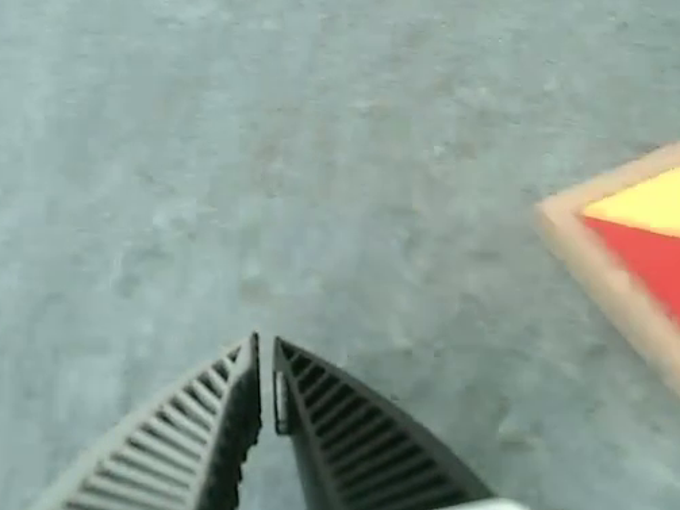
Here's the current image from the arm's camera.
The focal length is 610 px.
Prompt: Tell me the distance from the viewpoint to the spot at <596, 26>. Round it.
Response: 10 inches

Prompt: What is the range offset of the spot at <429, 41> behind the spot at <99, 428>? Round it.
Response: 3 inches

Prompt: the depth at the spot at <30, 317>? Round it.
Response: 8 inches

